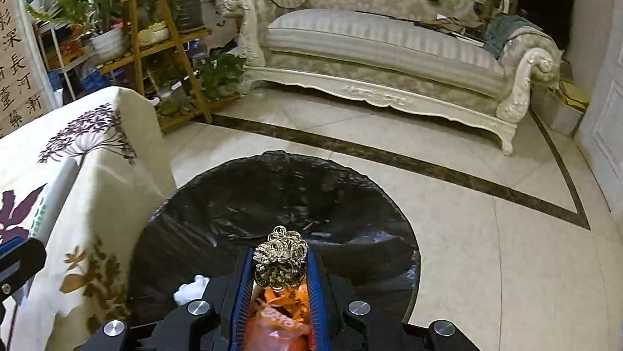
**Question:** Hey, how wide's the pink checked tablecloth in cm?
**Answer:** No pink checked tablecloth in view, so I can't say.

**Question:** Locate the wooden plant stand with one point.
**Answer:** column 156, row 46

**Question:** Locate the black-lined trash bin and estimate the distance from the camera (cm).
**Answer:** column 370, row 206, 28.9 centimetres

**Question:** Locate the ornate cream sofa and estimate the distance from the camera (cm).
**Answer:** column 393, row 52, 111.4 centimetres

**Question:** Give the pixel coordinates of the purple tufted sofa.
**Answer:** I can't answer that: there isn't a purple tufted sofa in the photo.

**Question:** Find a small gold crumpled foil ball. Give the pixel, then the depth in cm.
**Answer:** column 280, row 262, 11.2 centimetres

